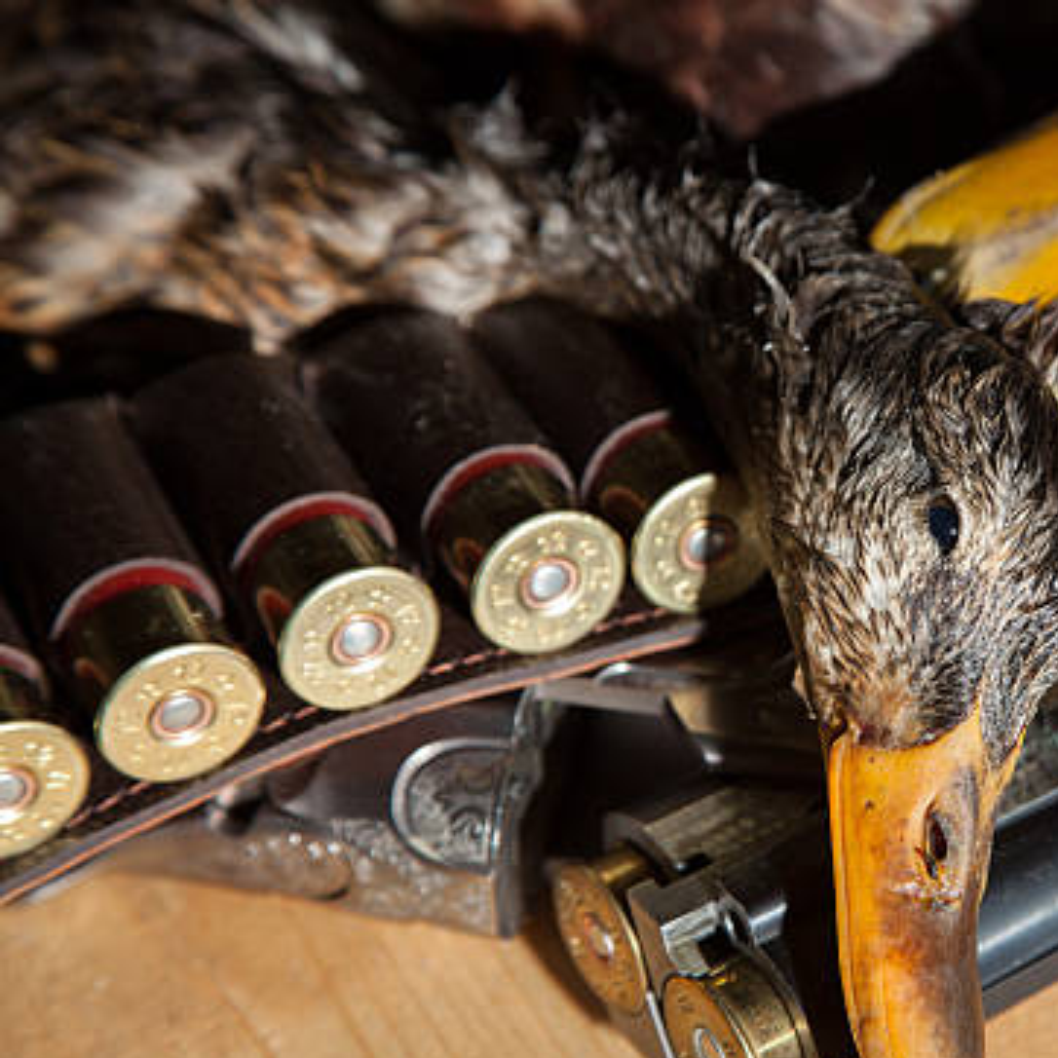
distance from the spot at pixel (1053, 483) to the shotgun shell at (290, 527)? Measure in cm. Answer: 10.0 centimetres.
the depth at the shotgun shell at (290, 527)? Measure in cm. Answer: 32.2 centimetres.
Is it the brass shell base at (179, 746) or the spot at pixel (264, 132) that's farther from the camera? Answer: The spot at pixel (264, 132).
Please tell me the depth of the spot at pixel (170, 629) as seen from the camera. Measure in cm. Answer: 31.0 centimetres.
